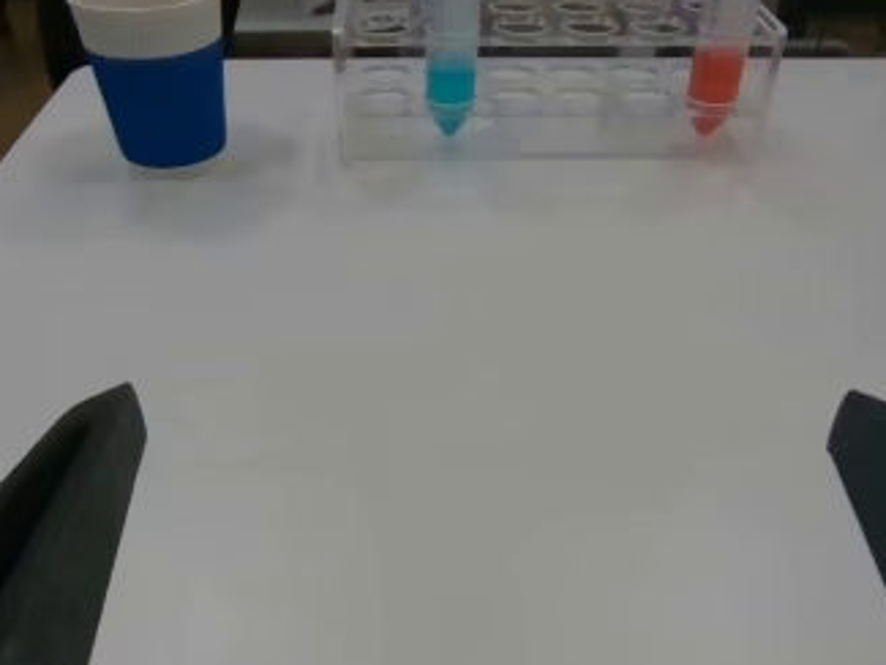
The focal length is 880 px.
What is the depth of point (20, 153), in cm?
50.9
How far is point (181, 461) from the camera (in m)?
0.328
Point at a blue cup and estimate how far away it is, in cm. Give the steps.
Position in the image: (164, 110)
Opposite edges: (92, 69), (220, 66)
Size in pixels = sqrt((220 - 92)^2 + (69 - 66)^2) = 128 px
Physical size ≈ 6.5 cm
Distance = focal length * physical size / size in pixels = 880 * 6.5 / 128 = 44.7 cm
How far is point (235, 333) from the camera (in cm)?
38.5
